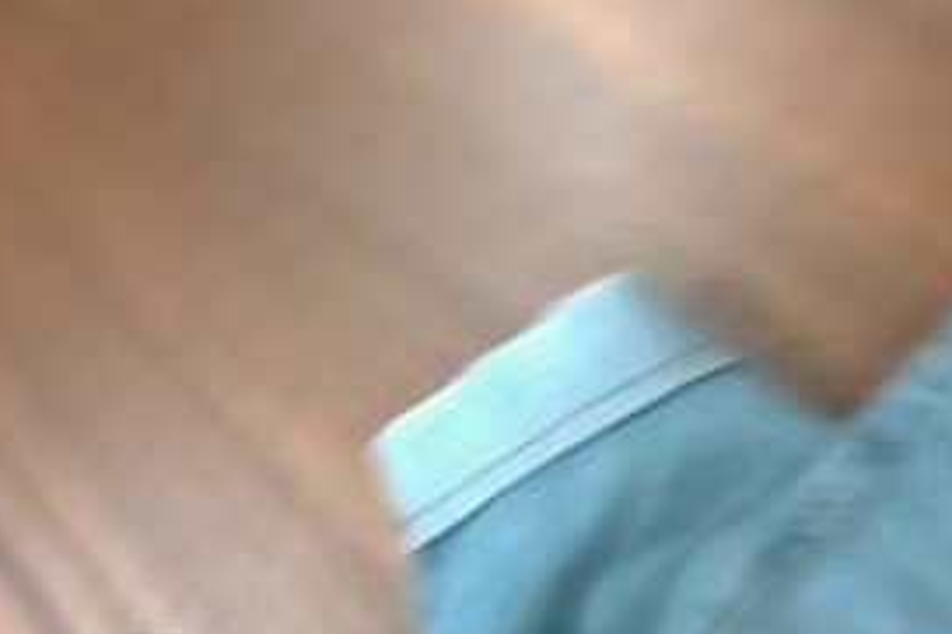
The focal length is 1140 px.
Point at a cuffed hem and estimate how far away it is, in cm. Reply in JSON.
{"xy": [610, 352], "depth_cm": 28.5}
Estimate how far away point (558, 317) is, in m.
0.293
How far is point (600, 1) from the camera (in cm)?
33.3
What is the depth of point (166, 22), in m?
0.390
